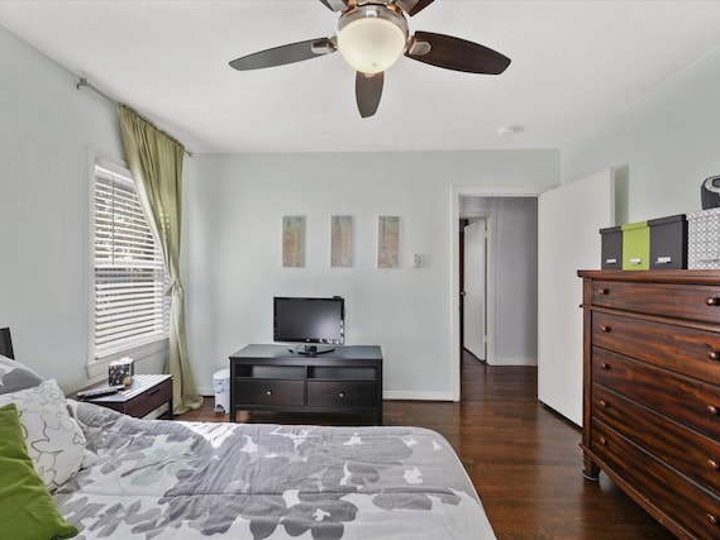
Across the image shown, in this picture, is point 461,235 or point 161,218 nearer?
point 161,218

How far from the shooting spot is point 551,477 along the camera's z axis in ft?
7.58

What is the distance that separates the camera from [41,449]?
1.19m

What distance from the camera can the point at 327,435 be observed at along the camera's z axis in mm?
1585

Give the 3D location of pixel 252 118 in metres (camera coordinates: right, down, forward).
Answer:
(-0.85, -1.20, 2.84)

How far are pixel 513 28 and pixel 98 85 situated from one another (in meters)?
2.57

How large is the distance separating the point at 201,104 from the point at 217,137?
672 mm

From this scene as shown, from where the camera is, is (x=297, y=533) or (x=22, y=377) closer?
(x=297, y=533)

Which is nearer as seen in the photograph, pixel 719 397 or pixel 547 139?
pixel 719 397

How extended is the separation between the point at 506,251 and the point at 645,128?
2.66 metres

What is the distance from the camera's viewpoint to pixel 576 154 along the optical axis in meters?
3.28

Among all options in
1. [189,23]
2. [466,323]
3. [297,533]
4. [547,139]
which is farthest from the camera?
[466,323]

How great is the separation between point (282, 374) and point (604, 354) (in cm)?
235

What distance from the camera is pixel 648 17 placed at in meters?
1.69

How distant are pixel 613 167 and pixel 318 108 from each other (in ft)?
7.50

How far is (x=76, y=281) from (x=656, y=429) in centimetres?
336

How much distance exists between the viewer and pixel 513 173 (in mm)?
3587

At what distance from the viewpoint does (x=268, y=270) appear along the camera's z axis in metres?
3.69

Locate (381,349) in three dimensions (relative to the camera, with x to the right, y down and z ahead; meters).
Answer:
(0.22, 0.79, 3.57)

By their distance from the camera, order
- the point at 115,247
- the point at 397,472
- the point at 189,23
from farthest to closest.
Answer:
the point at 115,247
the point at 189,23
the point at 397,472

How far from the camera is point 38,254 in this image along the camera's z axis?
2.04m

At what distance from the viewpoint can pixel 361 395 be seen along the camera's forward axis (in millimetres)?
3021

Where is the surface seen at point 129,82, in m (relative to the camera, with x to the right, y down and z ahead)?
(-1.49, -1.21, 2.33)
